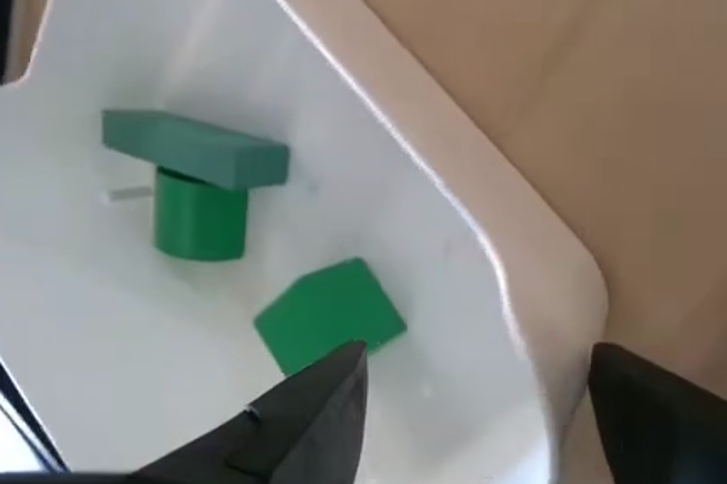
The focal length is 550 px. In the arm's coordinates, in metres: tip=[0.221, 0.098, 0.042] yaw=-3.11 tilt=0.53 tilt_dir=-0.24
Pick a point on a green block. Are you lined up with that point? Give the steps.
Green block: pixel (330, 311)
Spot straight below the gripper: (570, 304)
Error right in the image ≈ -0.074 m
Error up in the image ≈ -0.008 m
Image right, in the arm's axes = (cos(yaw), sin(yaw)) = (cos(-3.11), sin(-3.11)) = (-1.000, -0.032)
Image up, in the arm's axes = (-sin(yaw), cos(yaw)) = (0.032, -1.000)
Move = error right × image right + error up × image up = -0.074 × (-1.000, -0.032) + (-0.008) × (0.032, -1.000) = (0.074, 0.010) m
Goal = tip + move = (0.221, 0.098) + (0.074, 0.010) = (0.295, 0.108) m
Length of the move = √(0.074² + 0.010²) = 0.075 m
Lined up (within 0.02 m)? 0.075 ≥ 0.02, so no
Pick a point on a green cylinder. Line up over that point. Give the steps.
Green cylinder: pixel (201, 210)
Spot straight below the gripper: (570, 304)
Error right in the image ≈ -0.132 m
Error up in the image ≈ 0.023 m
Image right, in the arm's axes = (cos(yaw), sin(yaw)) = (cos(-3.11), sin(-3.11)) = (-1.000, -0.032)
Image up, in the arm's axes = (-sin(yaw), cos(yaw)) = (0.032, -1.000)
Move = error right × image right + error up × image up = -0.132 × (-1.000, -0.032) + 0.023 × (0.032, -1.000) = (0.133, -0.019) m
Goal = tip + move = (0.221, 0.098) + (0.133, -0.019) = (0.354, 0.079) m
Length of the move = √(0.133² + (-0.019)²) = 0.134 m
Lined up already (within 0.02 m)? 0.134 ≥ 0.02, so no
